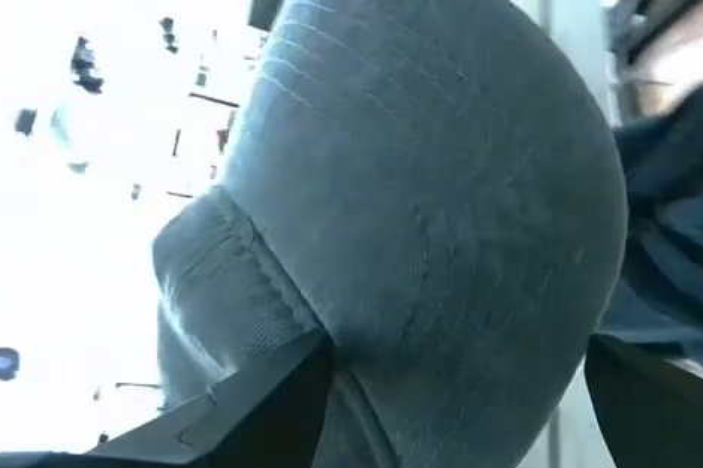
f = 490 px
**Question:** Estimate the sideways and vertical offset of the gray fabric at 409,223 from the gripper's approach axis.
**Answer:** left: 0.5in; up: 1.1in

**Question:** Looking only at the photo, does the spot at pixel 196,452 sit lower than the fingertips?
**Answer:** yes

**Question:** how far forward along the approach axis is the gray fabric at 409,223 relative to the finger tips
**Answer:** about 0.4in

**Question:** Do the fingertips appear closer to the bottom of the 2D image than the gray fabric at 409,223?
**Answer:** yes

